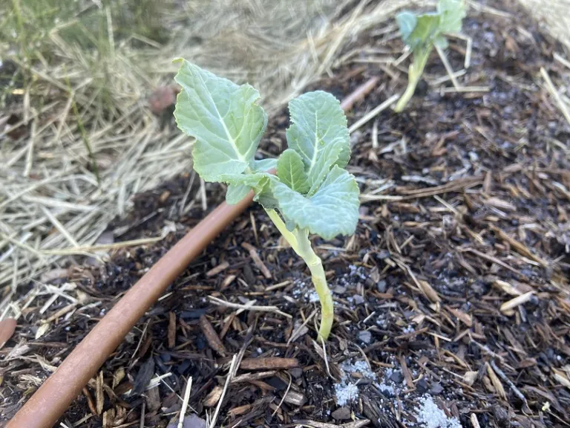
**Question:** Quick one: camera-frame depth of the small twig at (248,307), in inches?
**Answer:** 12.3in.

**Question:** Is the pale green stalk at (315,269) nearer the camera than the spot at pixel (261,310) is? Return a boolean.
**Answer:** True

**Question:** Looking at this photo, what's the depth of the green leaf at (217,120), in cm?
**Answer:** 25.6cm.

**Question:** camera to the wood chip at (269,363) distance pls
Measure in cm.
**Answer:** 28.8cm.

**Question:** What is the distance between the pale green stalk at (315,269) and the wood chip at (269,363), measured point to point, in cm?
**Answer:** 5.9cm.

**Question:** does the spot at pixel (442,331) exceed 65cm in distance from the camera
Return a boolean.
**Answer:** False

